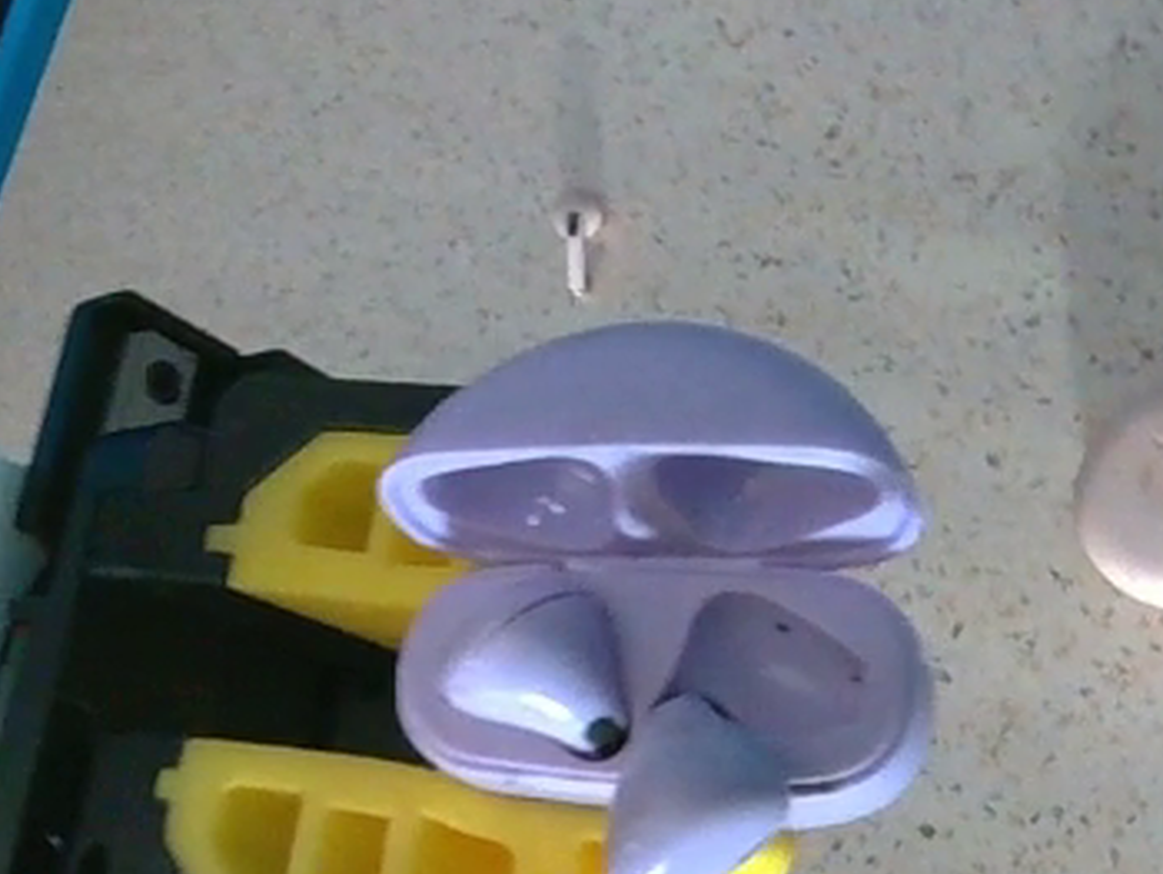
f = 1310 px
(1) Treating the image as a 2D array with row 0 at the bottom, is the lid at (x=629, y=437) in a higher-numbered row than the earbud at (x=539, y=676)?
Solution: yes
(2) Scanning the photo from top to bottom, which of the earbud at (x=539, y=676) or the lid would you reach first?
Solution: the lid
